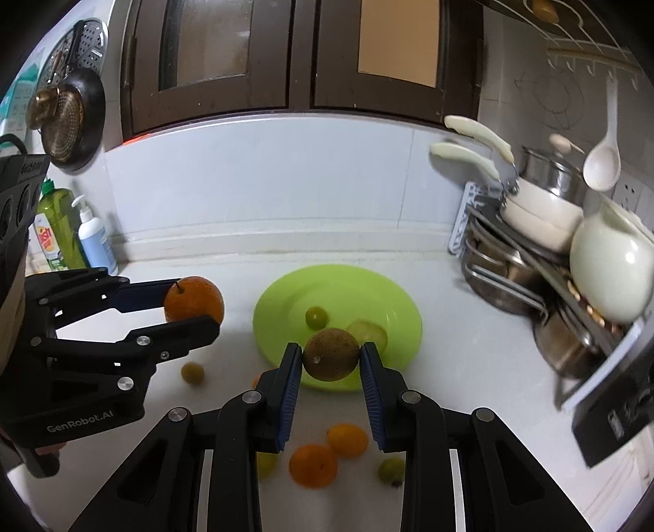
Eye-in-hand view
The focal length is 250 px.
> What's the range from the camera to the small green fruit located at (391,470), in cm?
Approximately 16.8 centimetres.
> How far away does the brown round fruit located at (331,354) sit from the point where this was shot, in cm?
Estimated at 10.9 centimetres.
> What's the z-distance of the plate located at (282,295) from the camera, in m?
Looks like 0.353 metres.
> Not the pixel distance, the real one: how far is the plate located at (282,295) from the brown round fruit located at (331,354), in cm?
About 25.4 centimetres apart.
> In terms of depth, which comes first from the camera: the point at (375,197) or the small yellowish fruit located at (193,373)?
The small yellowish fruit located at (193,373) sits closer.
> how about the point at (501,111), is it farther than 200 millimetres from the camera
Yes.
